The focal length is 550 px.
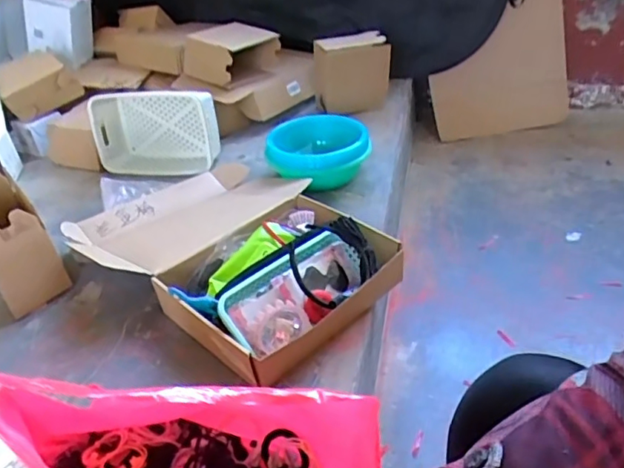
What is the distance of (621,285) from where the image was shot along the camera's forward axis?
1173mm

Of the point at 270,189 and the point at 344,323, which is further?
the point at 270,189

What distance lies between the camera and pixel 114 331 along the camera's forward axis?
963mm

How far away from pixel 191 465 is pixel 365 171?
85.2 centimetres

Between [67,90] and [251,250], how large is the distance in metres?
0.985

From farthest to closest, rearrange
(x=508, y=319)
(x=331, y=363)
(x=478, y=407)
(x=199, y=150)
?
(x=199, y=150), (x=508, y=319), (x=331, y=363), (x=478, y=407)

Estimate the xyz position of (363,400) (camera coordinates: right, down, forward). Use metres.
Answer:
(0.046, 0.151, 0.496)

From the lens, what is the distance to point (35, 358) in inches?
36.13

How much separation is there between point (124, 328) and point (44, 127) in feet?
2.933

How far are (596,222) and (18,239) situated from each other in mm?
1280

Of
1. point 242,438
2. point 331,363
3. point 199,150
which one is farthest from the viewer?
point 199,150

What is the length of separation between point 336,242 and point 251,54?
1050mm

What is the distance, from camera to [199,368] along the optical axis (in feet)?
2.867

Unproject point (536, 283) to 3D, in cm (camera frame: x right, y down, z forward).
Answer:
(49.9, 11.0, 120.3)

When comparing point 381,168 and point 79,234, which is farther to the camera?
point 381,168

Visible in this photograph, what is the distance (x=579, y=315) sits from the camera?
1120 millimetres

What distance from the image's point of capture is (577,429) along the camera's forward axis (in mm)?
312

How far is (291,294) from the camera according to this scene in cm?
85.6

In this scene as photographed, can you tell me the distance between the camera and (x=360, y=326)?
90.8 centimetres

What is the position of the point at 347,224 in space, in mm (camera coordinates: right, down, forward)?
(60, -16, 917)

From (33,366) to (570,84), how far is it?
1.704 m

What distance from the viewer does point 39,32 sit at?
5.849 ft
